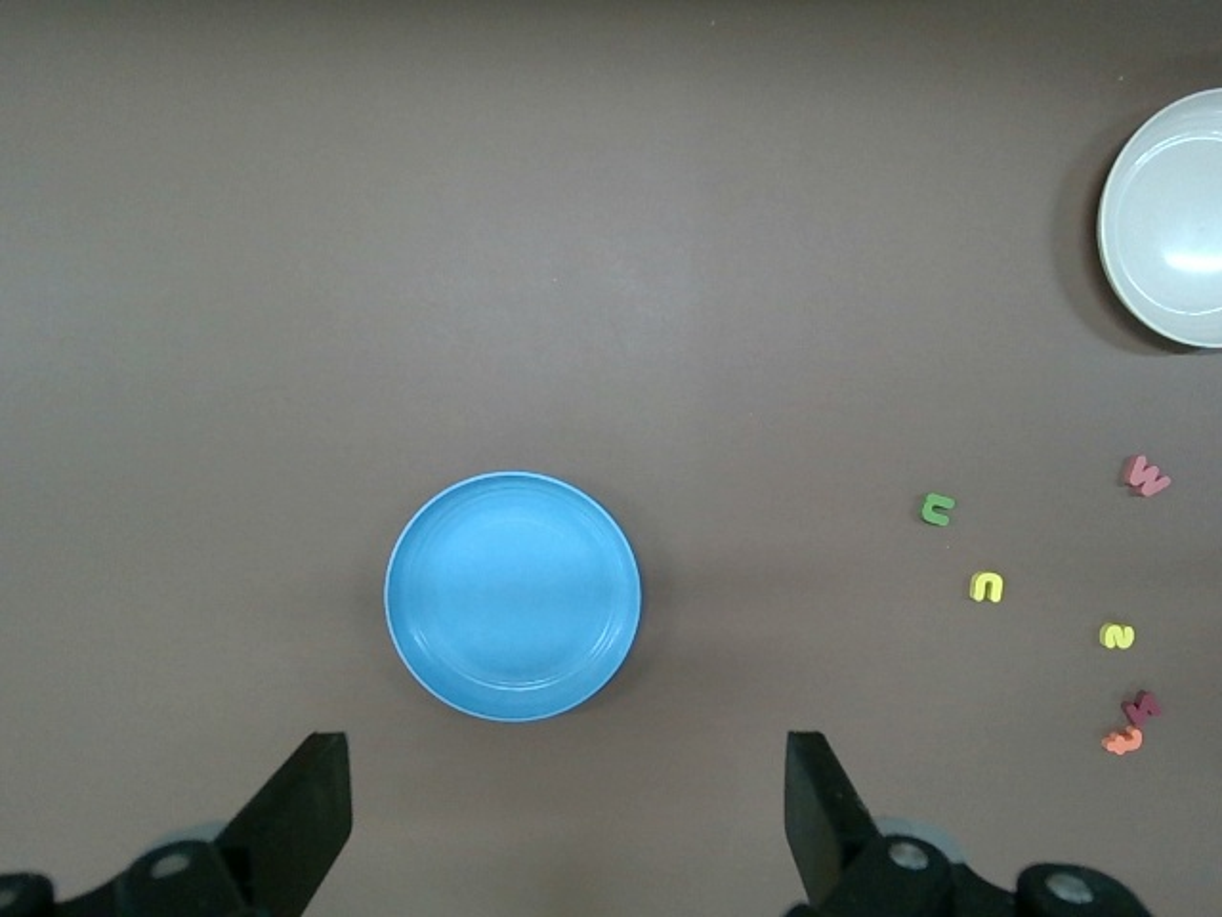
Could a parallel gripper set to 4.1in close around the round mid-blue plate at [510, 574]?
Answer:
No
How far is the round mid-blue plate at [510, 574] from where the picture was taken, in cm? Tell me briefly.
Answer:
In this image, the depth of the round mid-blue plate at [510, 574] is roughly 59.0cm.
